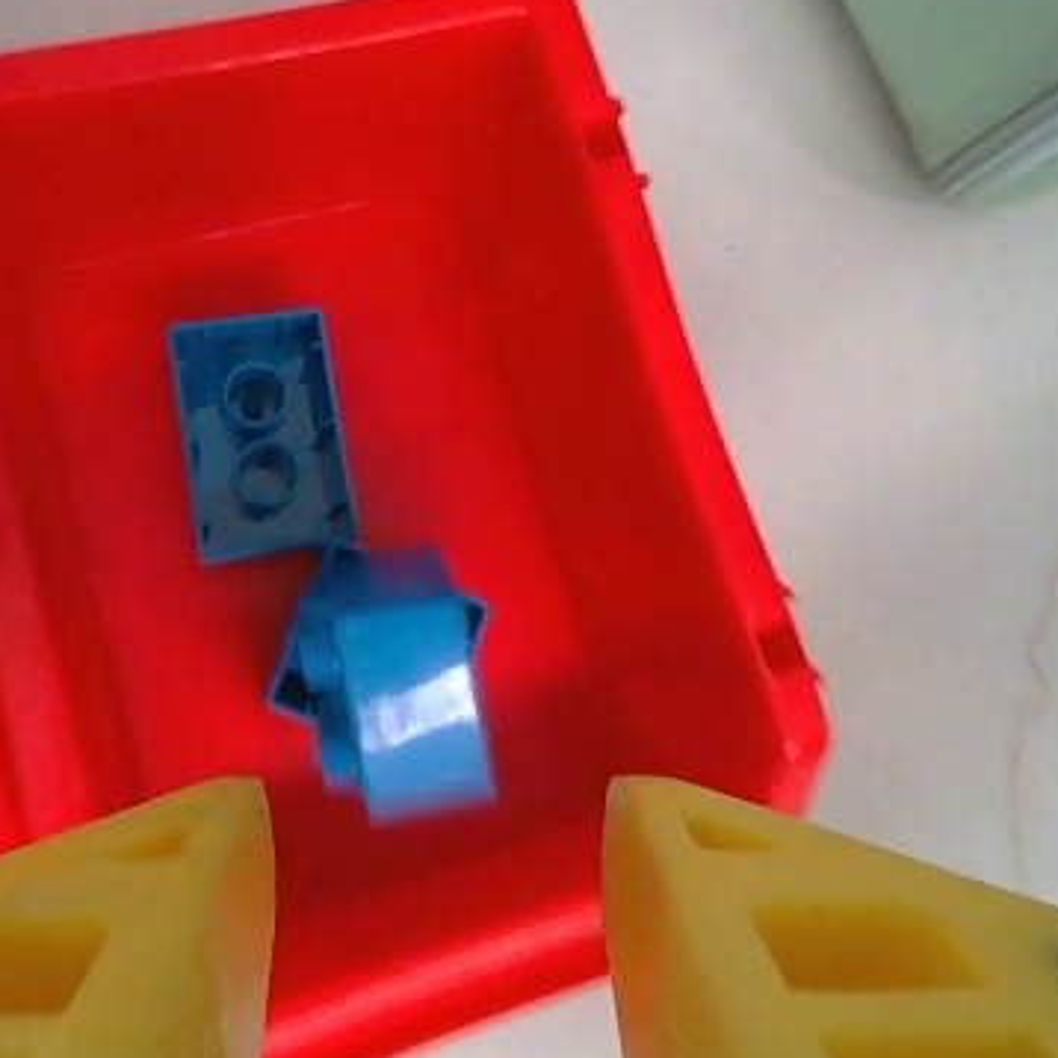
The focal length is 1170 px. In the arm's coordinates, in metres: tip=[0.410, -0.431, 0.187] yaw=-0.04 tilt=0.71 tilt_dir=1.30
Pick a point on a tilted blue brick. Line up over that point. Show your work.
Tilted blue brick: pixel (394, 710)
Going straight down, the gripper lands at: (292, 748)
Offset right in the picture: about 0.015 m
Offset up in the picture: about 0.009 m
Picture right, in the arm's axes = (cos(yaw), sin(yaw)) = (cos(-0.04), sin(-0.04)) = (0.999, -0.040)
Picture up, in the arm's axes = (-sin(yaw), cos(yaw)) = (0.040, 0.999)
Move = offset right * picture right + offset up * picture up = 0.015 * (0.999, -0.040) + 0.009 * (0.040, 0.999) = (0.015, 0.008) m
New position = tip + move = (0.410, -0.431) + (0.015, 0.008) = (0.425, -0.423) m
Distance to move = sqrt(0.015^2 + 0.008^2) = 0.017 m
Lined up before the move (within 0.02 m)? 0.017 < 0.02, so yes
